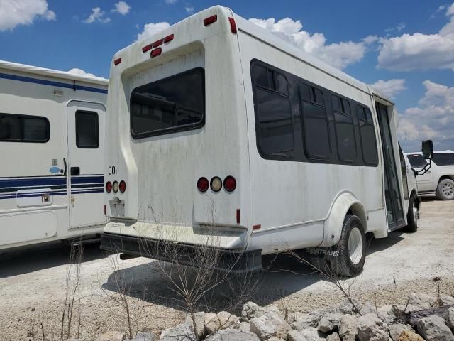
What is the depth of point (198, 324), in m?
3.150
